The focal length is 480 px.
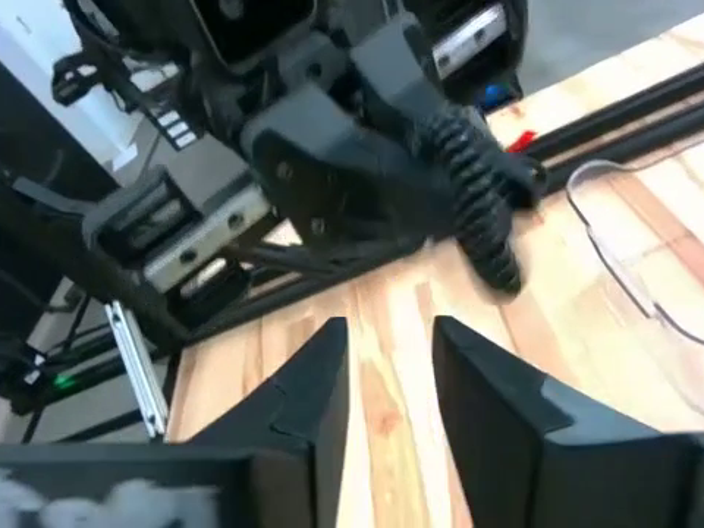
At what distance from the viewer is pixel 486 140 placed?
0.13 meters

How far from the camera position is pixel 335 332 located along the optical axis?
0.313ft

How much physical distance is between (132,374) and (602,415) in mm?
553

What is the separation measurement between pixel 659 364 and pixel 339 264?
0.32 m

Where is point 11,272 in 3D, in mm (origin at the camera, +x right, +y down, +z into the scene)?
(-1859, 44, 2590)

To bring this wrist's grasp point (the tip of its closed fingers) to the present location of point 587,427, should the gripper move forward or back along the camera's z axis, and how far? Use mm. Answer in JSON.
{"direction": "back", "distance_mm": 48}

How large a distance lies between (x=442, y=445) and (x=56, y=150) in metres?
3.09

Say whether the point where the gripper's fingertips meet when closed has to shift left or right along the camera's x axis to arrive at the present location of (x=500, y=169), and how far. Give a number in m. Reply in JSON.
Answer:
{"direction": "right", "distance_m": 0.027}

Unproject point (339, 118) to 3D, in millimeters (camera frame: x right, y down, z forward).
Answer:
(-4, -45, 148)

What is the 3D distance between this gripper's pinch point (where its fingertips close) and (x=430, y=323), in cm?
34.8

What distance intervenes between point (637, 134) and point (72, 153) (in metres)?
3.21

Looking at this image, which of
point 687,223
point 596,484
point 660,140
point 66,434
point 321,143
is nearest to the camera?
point 596,484

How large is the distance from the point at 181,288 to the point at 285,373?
10.1 cm

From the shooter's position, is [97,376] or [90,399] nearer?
[97,376]

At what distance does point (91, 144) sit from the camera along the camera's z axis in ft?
10.73

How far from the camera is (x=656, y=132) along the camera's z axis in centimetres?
45.4

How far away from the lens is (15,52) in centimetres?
278.0

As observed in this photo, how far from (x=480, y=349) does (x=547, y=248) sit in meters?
0.39

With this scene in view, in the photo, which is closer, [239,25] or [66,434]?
[239,25]

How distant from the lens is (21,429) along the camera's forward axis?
7.198ft

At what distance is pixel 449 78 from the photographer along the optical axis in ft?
0.64

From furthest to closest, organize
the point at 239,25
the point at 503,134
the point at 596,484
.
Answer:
the point at 503,134 → the point at 239,25 → the point at 596,484

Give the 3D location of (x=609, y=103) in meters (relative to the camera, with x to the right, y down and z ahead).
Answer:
(0.285, -0.177, 0.521)

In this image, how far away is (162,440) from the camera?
513mm

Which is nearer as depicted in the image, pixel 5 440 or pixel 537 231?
pixel 537 231

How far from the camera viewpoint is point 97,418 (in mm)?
1979

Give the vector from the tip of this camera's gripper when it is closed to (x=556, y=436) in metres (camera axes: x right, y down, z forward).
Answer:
(0.014, 0.004, -0.050)
